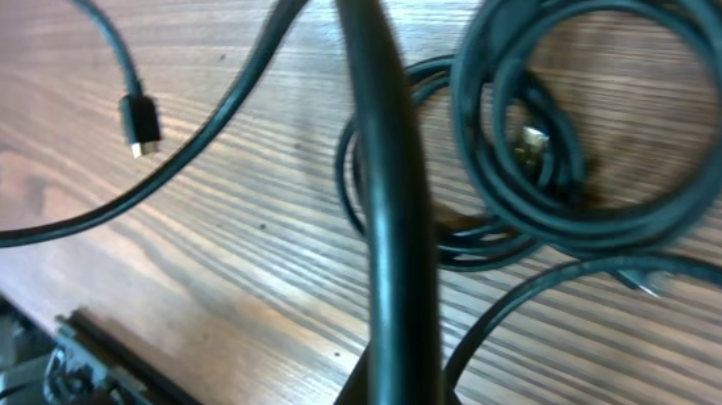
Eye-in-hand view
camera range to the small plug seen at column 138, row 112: 7.4 inches
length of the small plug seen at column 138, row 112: 1.0 inches
